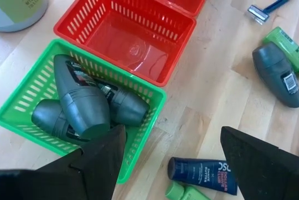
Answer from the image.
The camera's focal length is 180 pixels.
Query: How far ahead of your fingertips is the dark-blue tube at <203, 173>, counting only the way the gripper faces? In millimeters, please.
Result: 89 mm
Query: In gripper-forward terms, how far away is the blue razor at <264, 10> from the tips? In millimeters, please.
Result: 274 mm
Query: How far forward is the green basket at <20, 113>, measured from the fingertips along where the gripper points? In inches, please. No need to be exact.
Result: 4 in
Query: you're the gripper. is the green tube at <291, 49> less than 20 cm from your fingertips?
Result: no
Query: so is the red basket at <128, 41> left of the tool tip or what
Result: yes
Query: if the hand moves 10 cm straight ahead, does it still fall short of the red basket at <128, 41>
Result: yes
